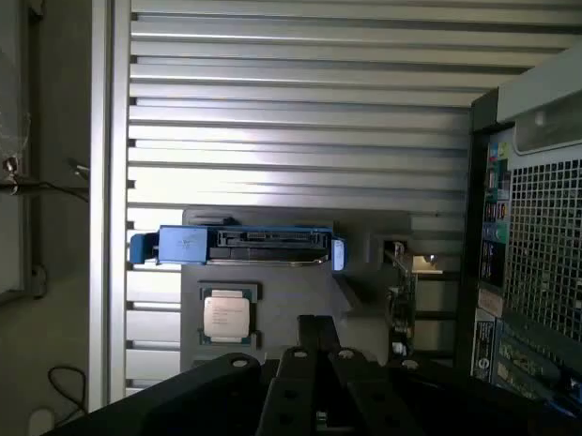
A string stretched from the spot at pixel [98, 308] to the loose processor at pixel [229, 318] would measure 14 cm.
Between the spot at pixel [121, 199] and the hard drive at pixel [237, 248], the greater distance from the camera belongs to the spot at pixel [121, 199].
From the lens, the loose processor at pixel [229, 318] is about 34 cm away.
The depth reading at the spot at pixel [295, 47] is 35 cm.
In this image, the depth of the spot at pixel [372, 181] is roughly 36 cm.
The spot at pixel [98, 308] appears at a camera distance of 36 cm.
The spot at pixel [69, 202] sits 122 cm from the camera.
